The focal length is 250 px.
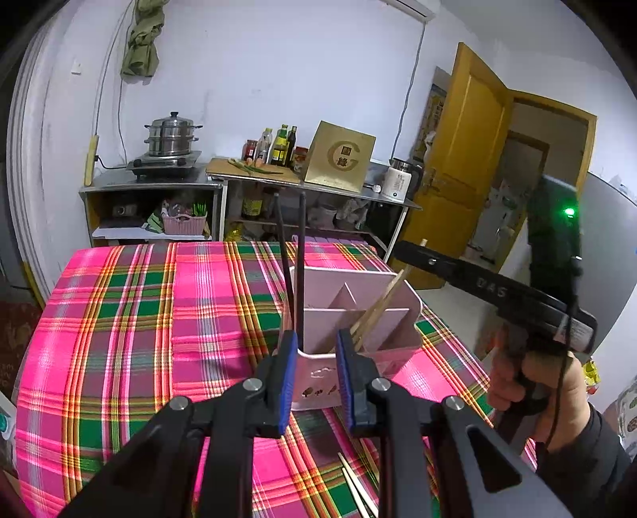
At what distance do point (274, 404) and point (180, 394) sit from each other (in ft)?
0.766

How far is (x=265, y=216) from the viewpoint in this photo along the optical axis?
4.758 feet

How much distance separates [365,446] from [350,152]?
3.702 feet

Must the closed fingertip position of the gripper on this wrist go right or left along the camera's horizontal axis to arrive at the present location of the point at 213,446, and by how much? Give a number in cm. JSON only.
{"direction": "left", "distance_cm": 2.7}

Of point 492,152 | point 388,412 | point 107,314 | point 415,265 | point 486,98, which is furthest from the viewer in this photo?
point 492,152

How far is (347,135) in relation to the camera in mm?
992

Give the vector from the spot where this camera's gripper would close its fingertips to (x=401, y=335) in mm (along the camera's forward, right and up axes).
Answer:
(146, 105, -39)

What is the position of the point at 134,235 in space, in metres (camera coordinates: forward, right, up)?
(0.944, -0.877, 0.188)

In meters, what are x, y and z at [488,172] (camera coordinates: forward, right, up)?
(1.466, 1.383, 0.809)

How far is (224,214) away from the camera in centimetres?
106.9

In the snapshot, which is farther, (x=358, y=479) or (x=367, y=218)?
(x=367, y=218)

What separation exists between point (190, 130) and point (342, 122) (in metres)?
0.930

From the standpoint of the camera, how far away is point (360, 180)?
1.159 m

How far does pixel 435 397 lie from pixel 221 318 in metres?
0.346

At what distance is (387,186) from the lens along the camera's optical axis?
4.141 feet

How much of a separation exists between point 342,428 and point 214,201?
1008mm

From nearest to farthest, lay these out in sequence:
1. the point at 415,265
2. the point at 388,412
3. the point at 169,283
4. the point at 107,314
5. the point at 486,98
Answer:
1. the point at 388,412
2. the point at 415,265
3. the point at 107,314
4. the point at 169,283
5. the point at 486,98

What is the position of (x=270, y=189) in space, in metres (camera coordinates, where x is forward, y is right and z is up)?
(1.371, -0.262, 0.495)

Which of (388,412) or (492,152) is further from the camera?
(492,152)

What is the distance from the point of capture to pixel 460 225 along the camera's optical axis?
66.64 inches

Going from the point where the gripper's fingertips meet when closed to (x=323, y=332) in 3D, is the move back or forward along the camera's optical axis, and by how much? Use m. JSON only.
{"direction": "forward", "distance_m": 0.121}

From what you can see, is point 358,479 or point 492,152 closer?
point 358,479

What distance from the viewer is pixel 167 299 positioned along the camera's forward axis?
34.3 cm

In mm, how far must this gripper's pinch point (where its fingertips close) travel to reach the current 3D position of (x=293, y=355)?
31

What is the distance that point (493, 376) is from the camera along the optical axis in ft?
0.457

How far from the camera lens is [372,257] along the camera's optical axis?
2.117ft

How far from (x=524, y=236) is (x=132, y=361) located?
326.5 centimetres
